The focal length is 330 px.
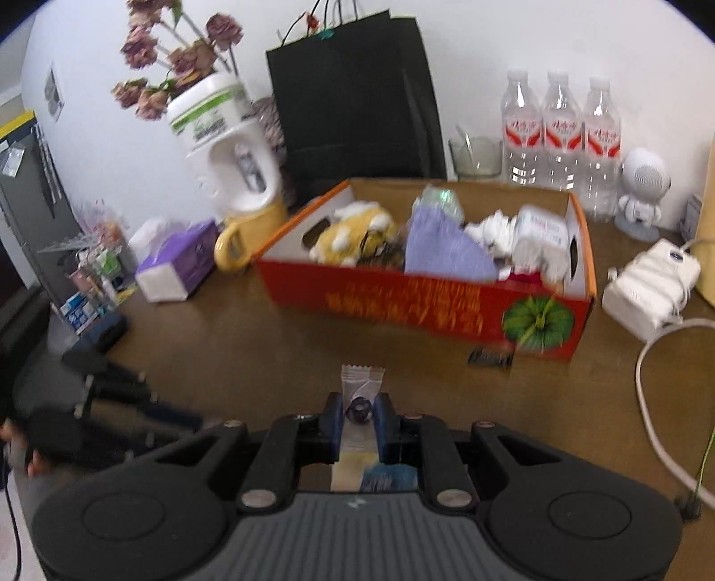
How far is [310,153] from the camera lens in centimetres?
51.3

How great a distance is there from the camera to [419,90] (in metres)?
0.393

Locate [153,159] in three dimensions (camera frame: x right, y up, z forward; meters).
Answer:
(-0.723, 0.570, 0.902)

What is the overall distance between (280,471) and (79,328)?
2692 mm

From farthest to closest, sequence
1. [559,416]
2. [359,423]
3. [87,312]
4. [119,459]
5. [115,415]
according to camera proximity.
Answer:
[87,312], [115,415], [559,416], [119,459], [359,423]

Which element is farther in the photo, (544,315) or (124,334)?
(124,334)

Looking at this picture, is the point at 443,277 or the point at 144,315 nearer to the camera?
the point at 443,277

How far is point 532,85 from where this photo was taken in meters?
0.349

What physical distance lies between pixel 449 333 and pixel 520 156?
32.2 cm

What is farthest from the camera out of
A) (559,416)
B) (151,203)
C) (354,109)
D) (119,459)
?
(151,203)

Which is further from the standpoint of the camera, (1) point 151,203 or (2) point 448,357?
(1) point 151,203

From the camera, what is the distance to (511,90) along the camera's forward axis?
358mm

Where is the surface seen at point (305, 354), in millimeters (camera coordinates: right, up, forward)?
(-51, -31, 314)

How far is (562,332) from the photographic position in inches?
8.72

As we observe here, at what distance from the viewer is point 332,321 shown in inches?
13.47

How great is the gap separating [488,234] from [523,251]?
0.217ft

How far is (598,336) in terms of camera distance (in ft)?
0.817

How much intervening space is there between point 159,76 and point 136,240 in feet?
2.040

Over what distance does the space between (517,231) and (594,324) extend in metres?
0.129

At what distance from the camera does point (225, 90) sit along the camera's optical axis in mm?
323

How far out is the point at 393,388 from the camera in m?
0.263

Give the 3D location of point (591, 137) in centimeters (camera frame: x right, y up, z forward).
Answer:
(32.1, 25.5, 32.2)

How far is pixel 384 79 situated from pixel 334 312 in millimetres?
331
